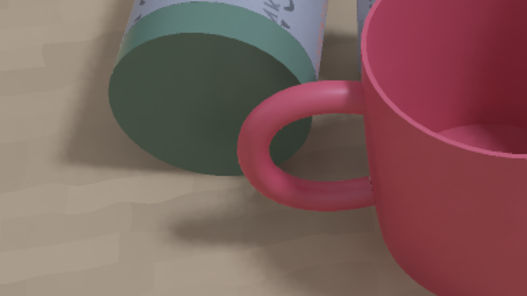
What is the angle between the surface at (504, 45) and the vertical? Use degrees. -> 3
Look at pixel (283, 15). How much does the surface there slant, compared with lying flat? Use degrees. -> 45
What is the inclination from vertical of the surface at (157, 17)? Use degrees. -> 63
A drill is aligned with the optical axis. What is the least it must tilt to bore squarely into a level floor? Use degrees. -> 42
